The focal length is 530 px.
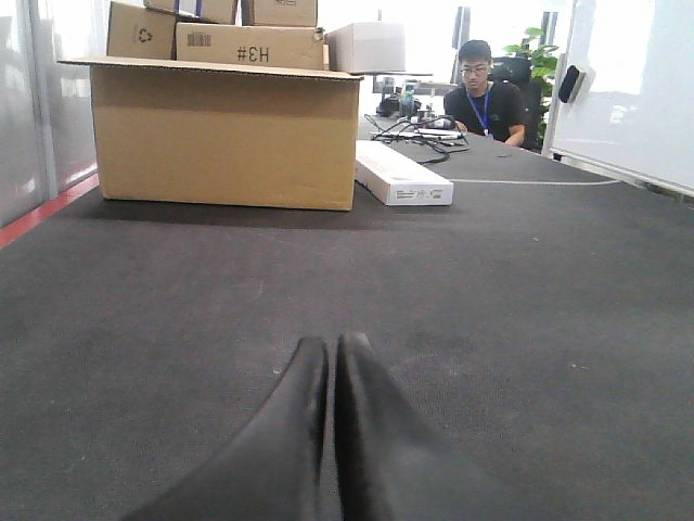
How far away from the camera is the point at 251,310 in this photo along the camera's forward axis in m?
0.577

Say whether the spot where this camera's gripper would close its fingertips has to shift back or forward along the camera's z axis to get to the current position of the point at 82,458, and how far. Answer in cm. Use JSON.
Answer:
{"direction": "forward", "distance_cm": 23.4}

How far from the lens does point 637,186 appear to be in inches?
55.70

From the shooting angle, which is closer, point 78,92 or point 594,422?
point 594,422

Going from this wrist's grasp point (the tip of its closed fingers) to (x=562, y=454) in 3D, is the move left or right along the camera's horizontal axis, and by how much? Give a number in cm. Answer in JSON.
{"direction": "right", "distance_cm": 16.0}

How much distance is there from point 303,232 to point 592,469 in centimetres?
56.4

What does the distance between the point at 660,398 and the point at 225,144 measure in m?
0.734

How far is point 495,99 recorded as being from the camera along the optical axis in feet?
10.301

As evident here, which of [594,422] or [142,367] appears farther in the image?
[142,367]

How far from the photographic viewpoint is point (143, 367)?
0.462 metres

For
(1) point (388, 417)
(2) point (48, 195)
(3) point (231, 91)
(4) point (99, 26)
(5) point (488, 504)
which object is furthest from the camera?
(4) point (99, 26)

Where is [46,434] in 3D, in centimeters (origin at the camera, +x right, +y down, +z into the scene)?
(-20.1, 13.7, 37.5)

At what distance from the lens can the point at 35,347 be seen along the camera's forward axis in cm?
48.2

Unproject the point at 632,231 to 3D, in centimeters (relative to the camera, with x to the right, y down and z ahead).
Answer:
(52.8, -0.9, 96.6)

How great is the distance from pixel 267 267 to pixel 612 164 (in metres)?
1.208

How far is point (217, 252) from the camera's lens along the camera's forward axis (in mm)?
747

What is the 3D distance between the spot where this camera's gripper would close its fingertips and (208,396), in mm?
337

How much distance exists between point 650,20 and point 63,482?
1.573 metres

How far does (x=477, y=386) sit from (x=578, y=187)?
102.7cm

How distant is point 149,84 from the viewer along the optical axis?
0.901 metres

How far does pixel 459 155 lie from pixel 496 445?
57.75 inches

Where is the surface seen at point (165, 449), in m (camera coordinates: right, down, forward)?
(-0.116, 0.144, 0.367)

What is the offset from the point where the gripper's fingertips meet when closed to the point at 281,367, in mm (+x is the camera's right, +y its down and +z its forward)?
(-48, 85, 352)

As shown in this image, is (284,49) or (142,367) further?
(284,49)

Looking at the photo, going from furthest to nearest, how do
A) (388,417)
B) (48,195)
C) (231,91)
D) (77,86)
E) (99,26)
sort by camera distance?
1. (99,26)
2. (77,86)
3. (48,195)
4. (231,91)
5. (388,417)

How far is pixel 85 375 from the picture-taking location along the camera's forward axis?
0.446 meters

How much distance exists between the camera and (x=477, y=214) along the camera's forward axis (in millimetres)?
1035
